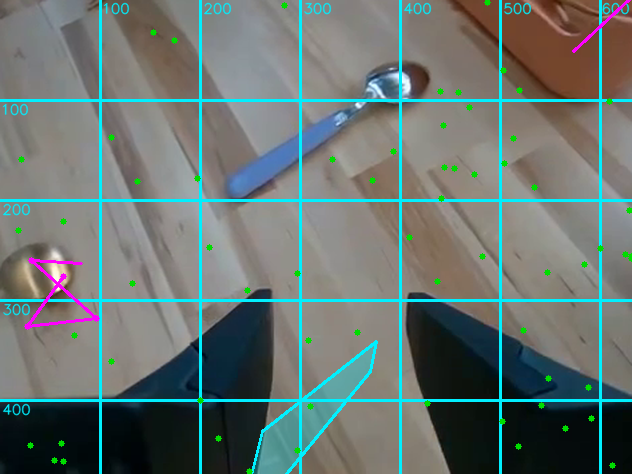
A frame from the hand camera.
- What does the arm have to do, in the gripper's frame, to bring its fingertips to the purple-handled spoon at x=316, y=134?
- Left 0.7 centimeters, up 1.6 centimeters, forward 19.7 centimeters
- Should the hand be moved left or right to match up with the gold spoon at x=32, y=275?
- Left
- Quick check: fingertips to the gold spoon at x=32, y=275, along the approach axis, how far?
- 14.5 centimeters
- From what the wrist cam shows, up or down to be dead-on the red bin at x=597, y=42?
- Up
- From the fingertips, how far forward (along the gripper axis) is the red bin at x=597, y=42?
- 15.9 centimeters
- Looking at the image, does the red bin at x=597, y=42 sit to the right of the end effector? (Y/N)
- Y
